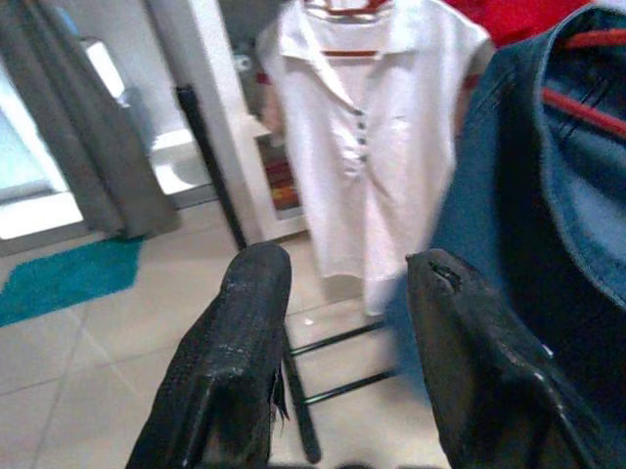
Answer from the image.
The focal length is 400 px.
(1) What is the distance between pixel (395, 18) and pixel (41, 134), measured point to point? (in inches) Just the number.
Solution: 44.0
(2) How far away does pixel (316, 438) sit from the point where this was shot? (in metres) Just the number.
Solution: 0.837
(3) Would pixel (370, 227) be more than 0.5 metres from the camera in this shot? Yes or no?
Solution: yes
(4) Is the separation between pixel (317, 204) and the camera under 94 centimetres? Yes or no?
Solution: yes
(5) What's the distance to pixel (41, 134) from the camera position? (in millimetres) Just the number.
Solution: 1148
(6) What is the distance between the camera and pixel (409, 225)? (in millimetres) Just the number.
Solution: 664
